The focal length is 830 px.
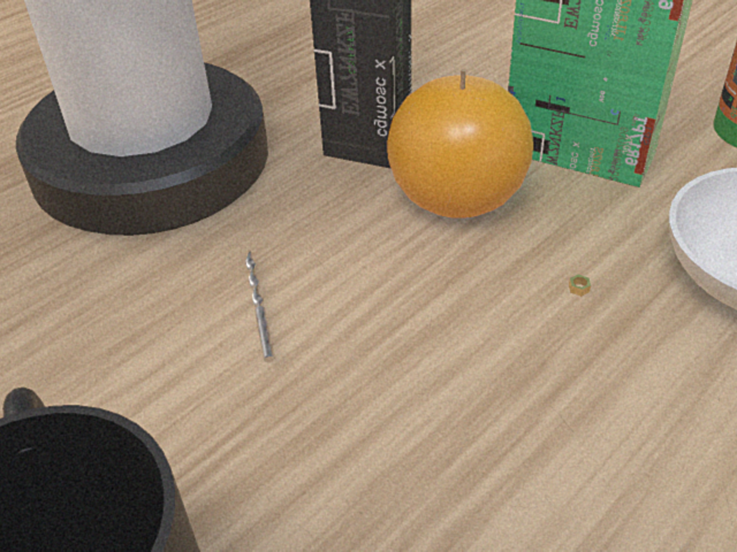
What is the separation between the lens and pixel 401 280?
16.66 inches

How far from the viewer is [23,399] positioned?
27.2cm

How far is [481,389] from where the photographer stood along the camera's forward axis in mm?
370

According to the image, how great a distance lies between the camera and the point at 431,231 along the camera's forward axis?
0.450 meters

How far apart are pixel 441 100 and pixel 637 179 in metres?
0.131

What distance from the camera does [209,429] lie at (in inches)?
14.15

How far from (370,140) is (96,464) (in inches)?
10.64

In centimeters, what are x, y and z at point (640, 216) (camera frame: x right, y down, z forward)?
(14.9, -3.3, 45.3)

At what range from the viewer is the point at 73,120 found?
0.447m

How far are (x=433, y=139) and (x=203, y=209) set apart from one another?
0.440ft

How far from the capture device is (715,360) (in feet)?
1.236

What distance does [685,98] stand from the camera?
0.539m

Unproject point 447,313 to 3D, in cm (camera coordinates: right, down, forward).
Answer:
(3.9, 1.8, 40.5)

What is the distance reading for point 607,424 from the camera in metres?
0.353

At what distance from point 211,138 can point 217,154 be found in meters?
0.016

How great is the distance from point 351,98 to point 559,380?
0.200 m

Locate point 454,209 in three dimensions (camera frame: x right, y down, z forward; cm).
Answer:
(4.4, -3.4, 43.0)
